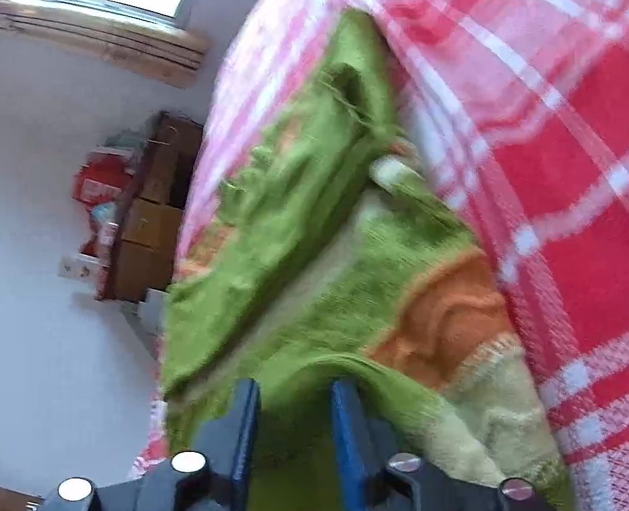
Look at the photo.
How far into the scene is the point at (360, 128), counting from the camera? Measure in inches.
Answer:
about 7.6 inches
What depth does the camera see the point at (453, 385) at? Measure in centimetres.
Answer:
about 11.7 centimetres
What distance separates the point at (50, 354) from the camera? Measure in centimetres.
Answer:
about 162.4 centimetres
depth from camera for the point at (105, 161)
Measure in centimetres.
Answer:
about 218.7 centimetres
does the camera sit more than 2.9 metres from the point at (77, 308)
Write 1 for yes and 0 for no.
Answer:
0
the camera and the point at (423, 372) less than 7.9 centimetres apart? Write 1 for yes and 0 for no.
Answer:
0
